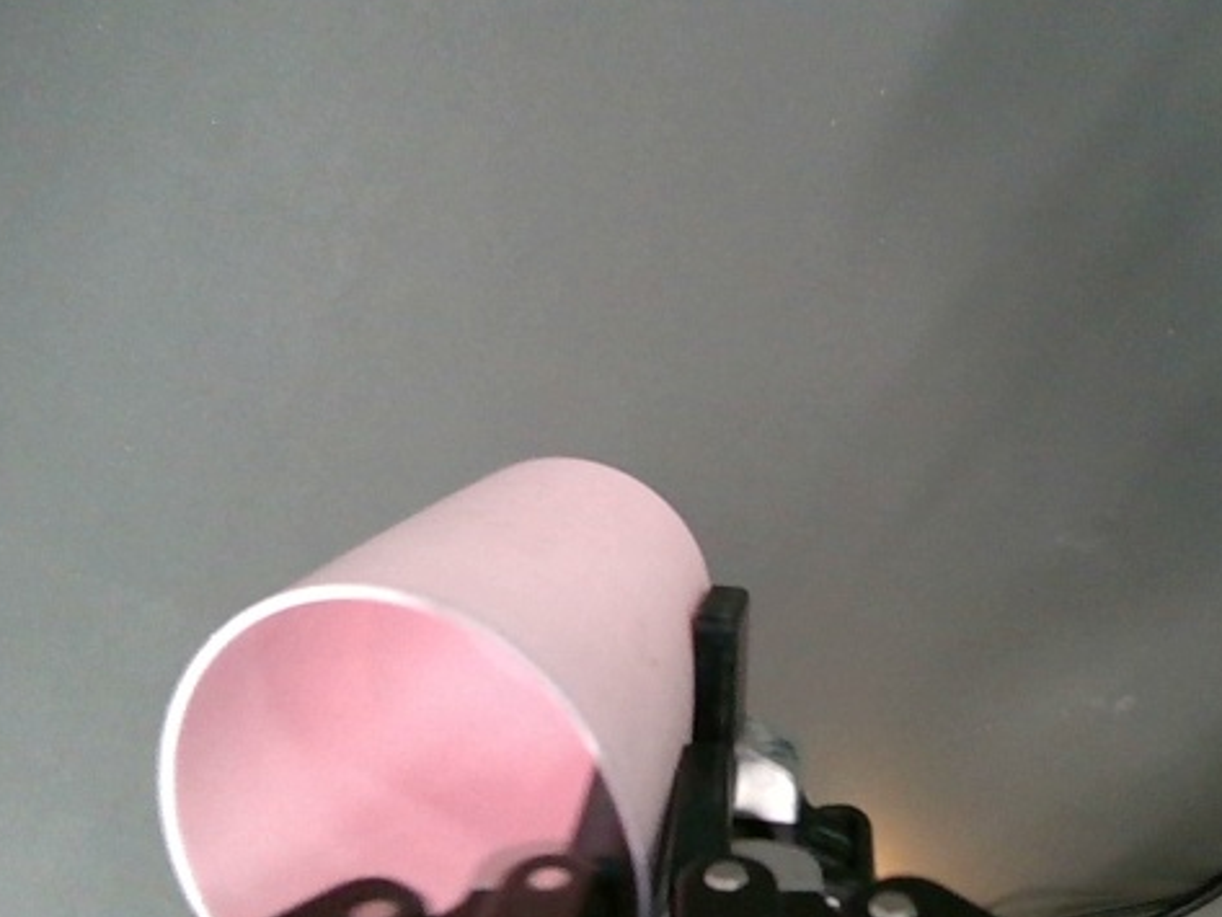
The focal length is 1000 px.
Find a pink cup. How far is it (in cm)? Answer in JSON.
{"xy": [458, 706], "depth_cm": 19.5}
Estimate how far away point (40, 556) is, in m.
0.601
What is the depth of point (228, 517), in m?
0.590
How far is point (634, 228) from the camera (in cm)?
51.0
